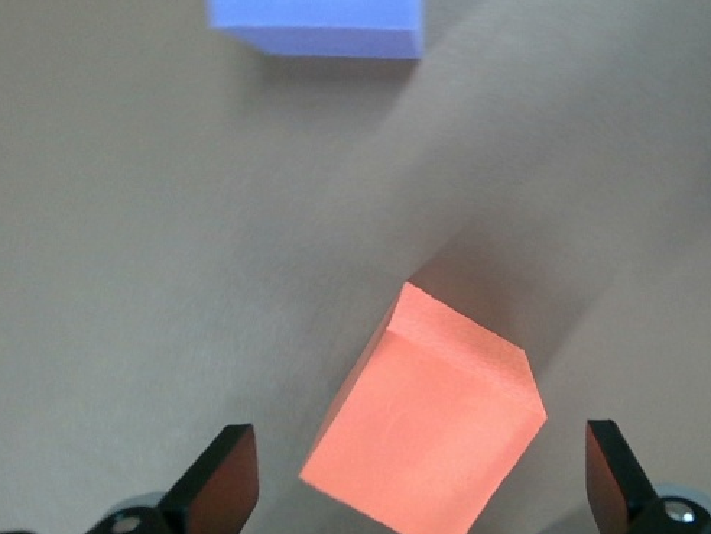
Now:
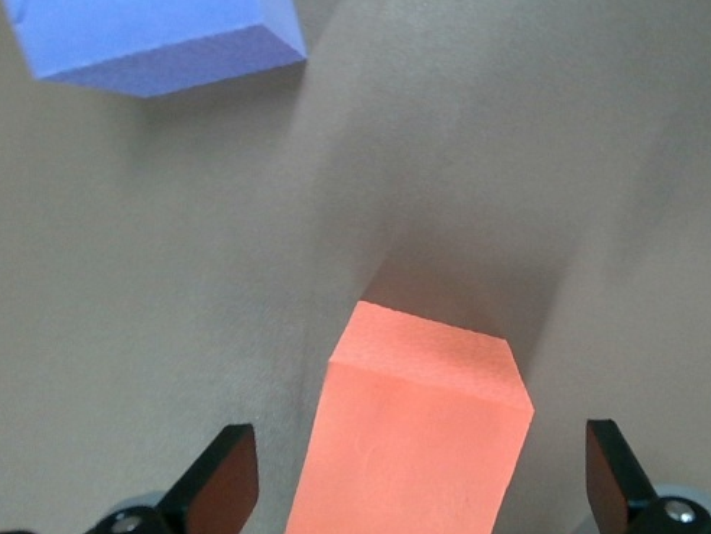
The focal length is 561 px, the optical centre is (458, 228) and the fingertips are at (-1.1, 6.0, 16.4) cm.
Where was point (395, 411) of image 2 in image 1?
[429, 386]
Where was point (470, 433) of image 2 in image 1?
[487, 422]
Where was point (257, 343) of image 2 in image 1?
[306, 294]
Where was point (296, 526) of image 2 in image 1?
[316, 462]
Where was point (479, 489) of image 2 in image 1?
[480, 472]
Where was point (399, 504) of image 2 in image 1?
[410, 467]
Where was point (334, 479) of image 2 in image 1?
[360, 431]
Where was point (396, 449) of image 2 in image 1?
[421, 419]
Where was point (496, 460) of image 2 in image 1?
[502, 451]
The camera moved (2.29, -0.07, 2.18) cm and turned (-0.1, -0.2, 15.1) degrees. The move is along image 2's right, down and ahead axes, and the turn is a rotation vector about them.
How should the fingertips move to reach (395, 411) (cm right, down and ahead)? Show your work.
In image 1: (429, 386)
Lens distortion: small
Corrected for the turn = (429, 386) rotated by (0.1, 0.2, -15.1) degrees = (473, 387)
Shift in x = 473 - 395 = 78 px
Pixels from centre = 473 - 458 = 15 px
Depth = (focal length · move right - pixels from centre · move ahead) / shift = (561 · 2.29 - 15 · 2.18) / 78 = (1284.69 - 32.7) / 78 = 1251.99 / 78 = 16.1 cm
Right of the camera = (x - centre x) · depth / focal length = (395 - 458) · 16.1 / 561 = -1.8 cm
Down from the camera = (y - centre y) · depth / focal length = (411 - 228) · 16.1 / 561 = 5.3 cm
From the fingertips = (right, down, depth) - fingertips = (-1.8, 5.3, 16.1) - (-1.1, 6.0, 16.4) = (-0.7, -0.7, -0.3) cm
Would closing now pinch that exact spot? yes
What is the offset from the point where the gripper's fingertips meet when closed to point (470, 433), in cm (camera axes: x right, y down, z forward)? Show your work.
In image 1: (487, 422)
Lens distortion: small
Corrected for the turn = (487, 422) rotated by (0.1, 0.2, -15.1) degrees = (538, 406)
Shift in x = 538 - 470 = 68 px
Pixels from centre = 538 - 458 = 80 px
Depth = (focal length · move right - pixels from centre · move ahead) / shift = (561 · 2.29 - 80 · 2.18) / 68 = (1284.69 - 174.4) / 68 = 1110.29 / 68 = 16.3 cm
Right of the camera = (x - centre x) · depth / focal length = (470 - 458) · 16.3 / 561 = 0.3 cm
Down from the camera = (y - centre y) · depth / focal length = (433 - 228) · 16.3 / 561 = 6.0 cm
From the fingertips = (right, down, depth) - fingertips = (0.3, 6.0, 16.3) - (-1.1, 6.0, 16.4) = (1.4, 0.0, -0.1) cm
Would closing now pinch that exact spot? yes
